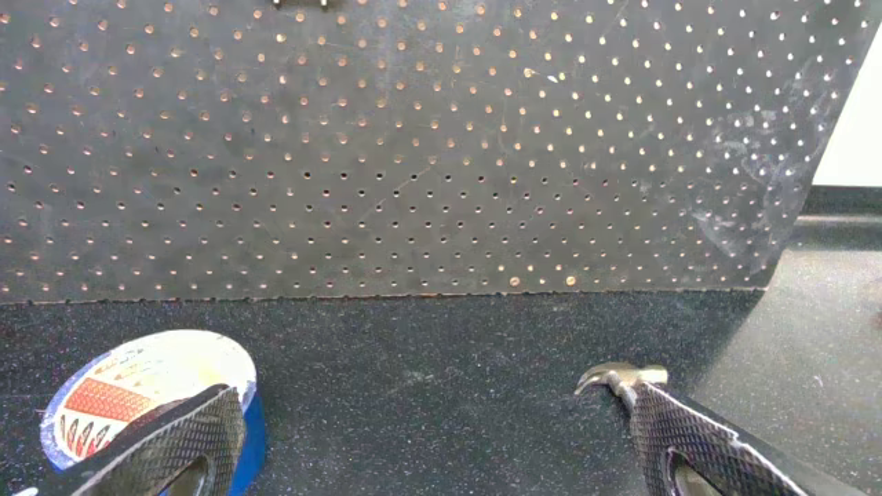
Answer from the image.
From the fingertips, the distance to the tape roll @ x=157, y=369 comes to 8.9 in.
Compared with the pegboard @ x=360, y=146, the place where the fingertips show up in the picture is lower.
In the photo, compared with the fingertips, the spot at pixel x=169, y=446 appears lower.
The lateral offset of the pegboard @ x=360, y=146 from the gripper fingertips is 2.4 in left.
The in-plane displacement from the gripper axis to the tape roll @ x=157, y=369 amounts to 6.4 in left and 4.2 in down.
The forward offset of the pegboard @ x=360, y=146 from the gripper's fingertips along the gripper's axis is 9.5 in.
